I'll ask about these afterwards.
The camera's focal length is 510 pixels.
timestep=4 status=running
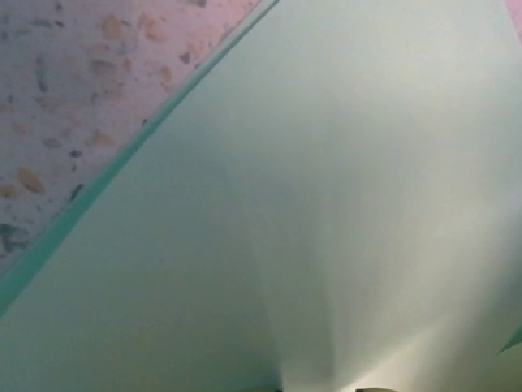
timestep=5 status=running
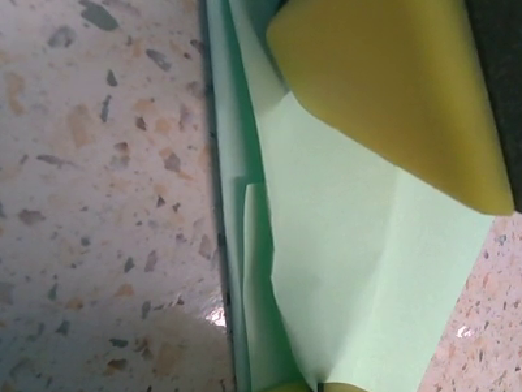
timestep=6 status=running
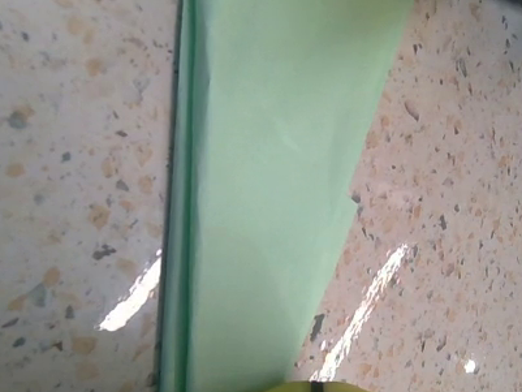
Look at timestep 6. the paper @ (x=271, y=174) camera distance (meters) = 0.090
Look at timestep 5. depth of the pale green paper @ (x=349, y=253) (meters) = 0.096
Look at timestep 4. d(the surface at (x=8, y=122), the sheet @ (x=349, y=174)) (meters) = 0.048
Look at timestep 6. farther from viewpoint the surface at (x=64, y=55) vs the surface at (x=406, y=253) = surface at (x=406, y=253)
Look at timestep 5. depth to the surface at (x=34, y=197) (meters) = 0.067
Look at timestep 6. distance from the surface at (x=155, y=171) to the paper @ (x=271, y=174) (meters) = 0.021
